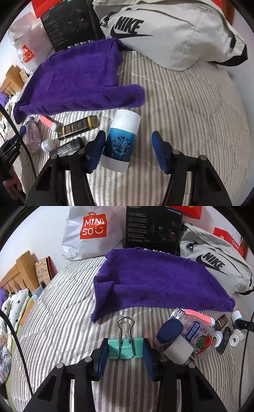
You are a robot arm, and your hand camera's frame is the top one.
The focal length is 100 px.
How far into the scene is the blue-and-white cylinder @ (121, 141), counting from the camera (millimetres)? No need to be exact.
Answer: 98
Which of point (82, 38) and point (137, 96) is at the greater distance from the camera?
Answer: point (82, 38)
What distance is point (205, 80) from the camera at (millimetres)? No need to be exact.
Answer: 179
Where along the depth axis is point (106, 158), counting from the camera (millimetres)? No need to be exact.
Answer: 91
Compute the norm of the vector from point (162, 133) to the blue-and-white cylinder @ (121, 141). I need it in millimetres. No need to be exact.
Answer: 68
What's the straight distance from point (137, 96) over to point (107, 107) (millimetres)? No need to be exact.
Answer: 50
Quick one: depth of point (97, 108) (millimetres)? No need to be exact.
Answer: 151
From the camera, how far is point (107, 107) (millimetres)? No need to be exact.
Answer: 152
